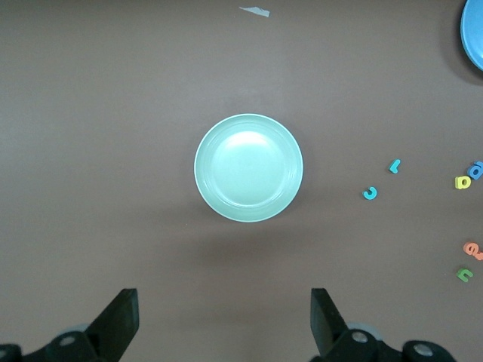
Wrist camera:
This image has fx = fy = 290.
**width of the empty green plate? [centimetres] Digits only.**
19.8

